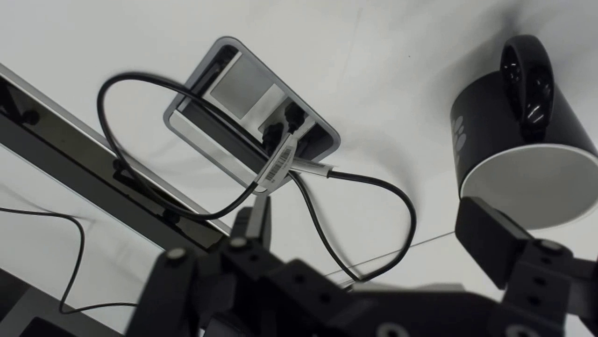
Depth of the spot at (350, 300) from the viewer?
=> approximately 8.4 cm
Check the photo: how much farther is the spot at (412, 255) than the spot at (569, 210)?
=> approximately 21.4 cm
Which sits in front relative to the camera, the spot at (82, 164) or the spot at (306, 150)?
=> the spot at (306, 150)
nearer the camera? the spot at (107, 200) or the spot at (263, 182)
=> the spot at (263, 182)
